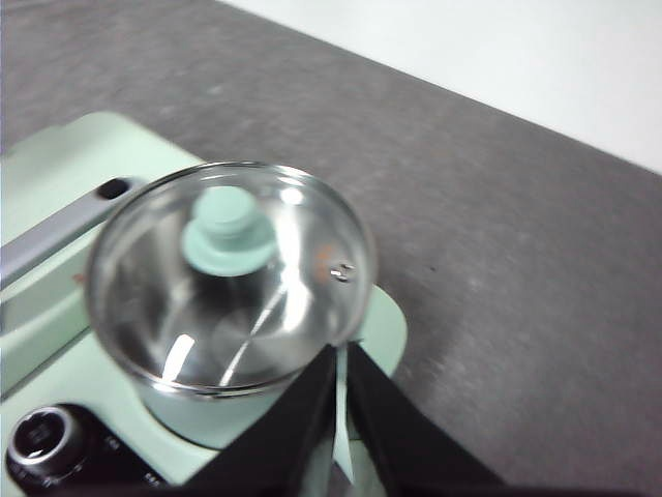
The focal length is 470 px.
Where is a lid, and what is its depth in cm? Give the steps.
Location: (235, 268)
Endpoints: (87, 279), (372, 279)
Apparent size = 372 - 87 = 285 px
Physical size ~ 15.3 cm
Depth = focal length * physical size / apparent size = 470 * 15.3 / 285 = 25.2 cm
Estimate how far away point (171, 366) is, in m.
0.284
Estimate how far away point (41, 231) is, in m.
0.290
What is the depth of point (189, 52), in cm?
67.8
